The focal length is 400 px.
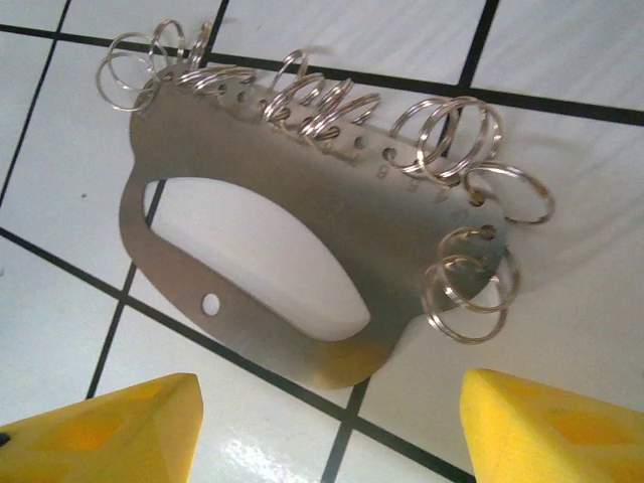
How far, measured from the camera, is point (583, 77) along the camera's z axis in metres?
0.10

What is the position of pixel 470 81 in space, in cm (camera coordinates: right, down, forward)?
(4.3, -4.8, 11.4)

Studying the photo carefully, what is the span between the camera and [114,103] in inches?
6.80

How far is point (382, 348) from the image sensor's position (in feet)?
0.37

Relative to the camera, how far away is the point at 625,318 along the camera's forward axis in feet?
0.30

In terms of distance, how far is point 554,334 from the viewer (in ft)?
0.32

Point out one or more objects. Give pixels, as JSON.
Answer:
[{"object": "keyring", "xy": [303, 253]}]

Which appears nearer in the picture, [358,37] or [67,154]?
[358,37]

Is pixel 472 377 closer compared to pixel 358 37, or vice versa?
pixel 472 377

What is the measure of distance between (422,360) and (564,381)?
0.03 m

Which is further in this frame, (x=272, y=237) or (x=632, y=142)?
(x=272, y=237)

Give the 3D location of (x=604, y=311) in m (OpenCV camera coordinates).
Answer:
(0.068, 0.016, 0.095)

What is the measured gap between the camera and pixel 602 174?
0.10 m

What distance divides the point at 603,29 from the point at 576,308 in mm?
73

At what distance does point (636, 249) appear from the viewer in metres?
0.09

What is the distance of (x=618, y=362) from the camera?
9.2 cm

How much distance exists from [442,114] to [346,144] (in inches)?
1.18

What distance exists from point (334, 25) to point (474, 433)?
0.422 feet
